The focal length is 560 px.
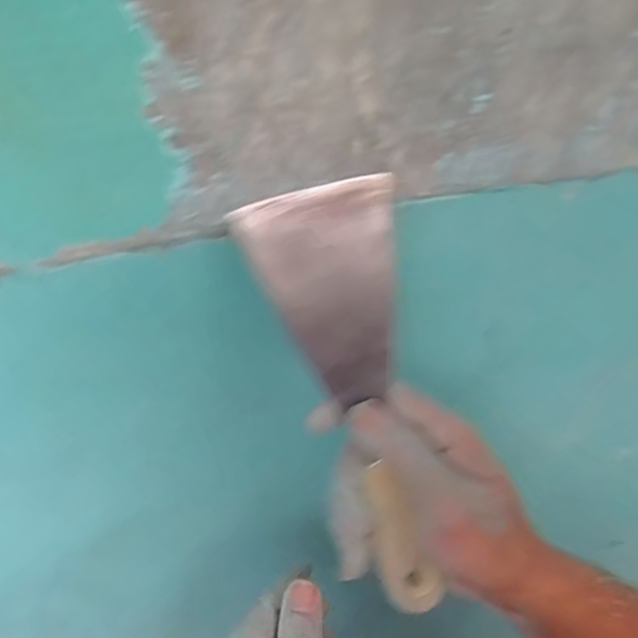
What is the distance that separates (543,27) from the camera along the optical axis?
0.243 meters

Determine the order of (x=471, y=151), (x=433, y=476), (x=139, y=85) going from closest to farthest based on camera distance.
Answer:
1. (x=139, y=85)
2. (x=433, y=476)
3. (x=471, y=151)

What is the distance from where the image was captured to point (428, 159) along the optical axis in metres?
0.269

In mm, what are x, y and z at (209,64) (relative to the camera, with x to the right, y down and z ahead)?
(-44, -102, 225)

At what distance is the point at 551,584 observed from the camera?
0.856ft

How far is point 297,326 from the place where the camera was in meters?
0.257

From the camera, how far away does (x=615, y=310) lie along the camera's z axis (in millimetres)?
688

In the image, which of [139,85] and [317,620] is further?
[317,620]

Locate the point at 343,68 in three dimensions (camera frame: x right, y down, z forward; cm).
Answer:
(1.0, -10.5, 23.6)

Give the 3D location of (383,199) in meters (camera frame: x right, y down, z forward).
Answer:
(0.030, -0.055, 0.260)

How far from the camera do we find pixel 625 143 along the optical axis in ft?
0.941

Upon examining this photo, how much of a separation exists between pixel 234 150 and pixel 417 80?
3.38 inches

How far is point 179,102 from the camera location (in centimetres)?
23.1

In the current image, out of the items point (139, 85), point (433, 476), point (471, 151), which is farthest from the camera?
point (471, 151)

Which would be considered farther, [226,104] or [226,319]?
[226,319]

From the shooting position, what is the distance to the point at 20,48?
8.21 inches

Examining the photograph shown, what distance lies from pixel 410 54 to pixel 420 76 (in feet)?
0.037

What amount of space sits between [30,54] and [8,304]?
0.119 m

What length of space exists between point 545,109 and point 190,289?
193 mm

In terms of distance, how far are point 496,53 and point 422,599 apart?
255mm

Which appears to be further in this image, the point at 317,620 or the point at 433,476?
the point at 317,620

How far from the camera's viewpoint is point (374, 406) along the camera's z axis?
258 mm

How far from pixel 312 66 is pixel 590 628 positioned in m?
0.297
